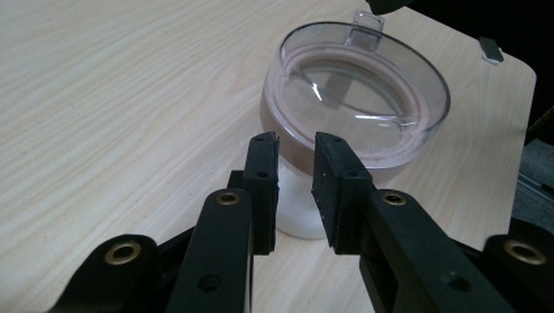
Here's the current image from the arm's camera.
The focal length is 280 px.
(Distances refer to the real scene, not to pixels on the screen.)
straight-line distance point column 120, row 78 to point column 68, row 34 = 3.1 inches.
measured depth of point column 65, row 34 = 10.3 inches.
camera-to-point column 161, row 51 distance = 10.5 inches.
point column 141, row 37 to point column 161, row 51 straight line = 1.1 inches.
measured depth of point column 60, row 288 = 6.0 inches.
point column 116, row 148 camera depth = 8.0 inches.
